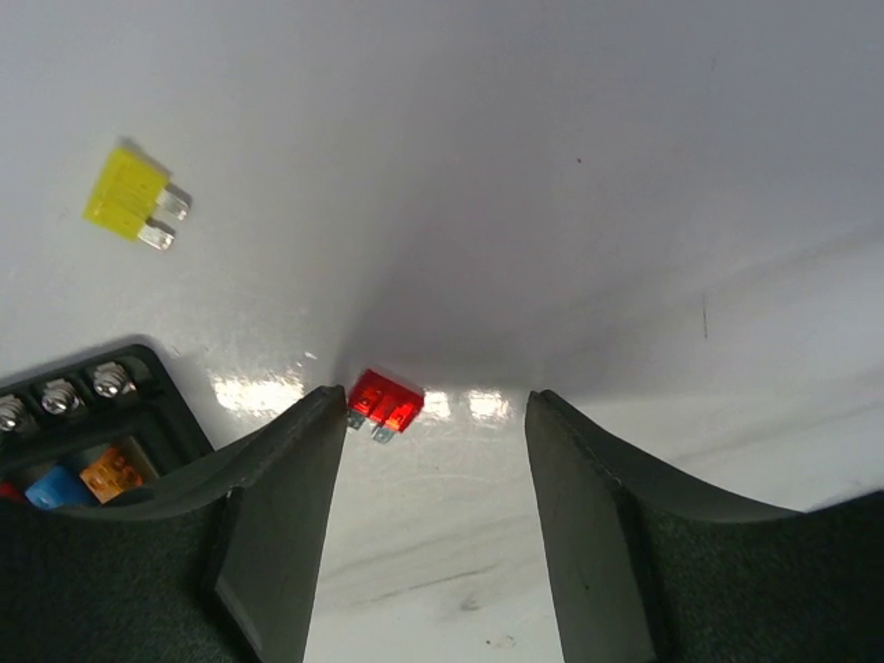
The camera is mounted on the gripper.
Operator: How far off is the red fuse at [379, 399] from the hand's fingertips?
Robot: 1.3 centimetres.
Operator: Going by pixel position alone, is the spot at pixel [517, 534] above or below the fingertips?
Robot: Below.
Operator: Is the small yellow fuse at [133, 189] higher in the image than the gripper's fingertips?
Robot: Yes.
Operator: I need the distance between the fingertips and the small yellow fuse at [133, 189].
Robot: 8.8 centimetres.
